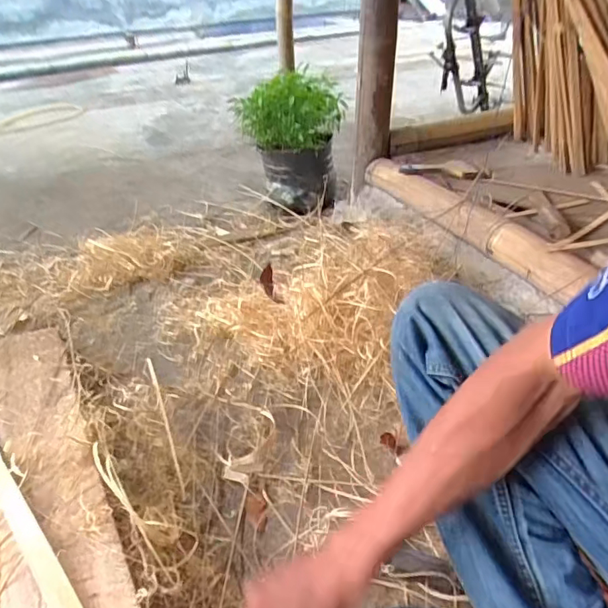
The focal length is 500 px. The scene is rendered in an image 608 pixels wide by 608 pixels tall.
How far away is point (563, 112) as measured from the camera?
1.226 m

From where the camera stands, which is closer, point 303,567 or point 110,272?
point 303,567

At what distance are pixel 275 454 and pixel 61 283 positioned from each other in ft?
2.544

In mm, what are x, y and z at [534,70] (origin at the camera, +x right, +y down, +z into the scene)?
(580, -588, 1266)

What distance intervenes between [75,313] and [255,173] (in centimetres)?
114.2

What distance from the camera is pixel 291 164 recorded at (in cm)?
152.1

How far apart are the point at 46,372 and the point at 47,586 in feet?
1.365

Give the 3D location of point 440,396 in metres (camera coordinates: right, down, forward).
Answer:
(0.138, 0.093, 0.506)

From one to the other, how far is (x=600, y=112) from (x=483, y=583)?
1.124 metres

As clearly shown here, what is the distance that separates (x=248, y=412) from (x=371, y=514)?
17.71 inches

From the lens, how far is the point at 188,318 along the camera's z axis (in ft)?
3.470

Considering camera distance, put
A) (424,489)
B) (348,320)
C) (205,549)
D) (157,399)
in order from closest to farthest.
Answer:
(424,489), (205,549), (157,399), (348,320)

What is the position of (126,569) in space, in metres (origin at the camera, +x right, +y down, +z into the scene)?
(-0.191, 0.285, 0.539)

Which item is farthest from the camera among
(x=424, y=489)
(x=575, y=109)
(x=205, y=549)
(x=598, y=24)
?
(x=575, y=109)

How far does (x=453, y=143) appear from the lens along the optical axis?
1.379 m

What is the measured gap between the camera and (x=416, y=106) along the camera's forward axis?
251.9 cm

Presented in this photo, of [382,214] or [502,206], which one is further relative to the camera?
[382,214]

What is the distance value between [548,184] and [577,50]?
0.286 m

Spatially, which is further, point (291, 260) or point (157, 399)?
point (291, 260)

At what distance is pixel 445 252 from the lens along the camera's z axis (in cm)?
109.5

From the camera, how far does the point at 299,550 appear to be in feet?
2.152

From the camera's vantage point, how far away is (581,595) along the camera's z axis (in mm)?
447

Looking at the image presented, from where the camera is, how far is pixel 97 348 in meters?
1.061
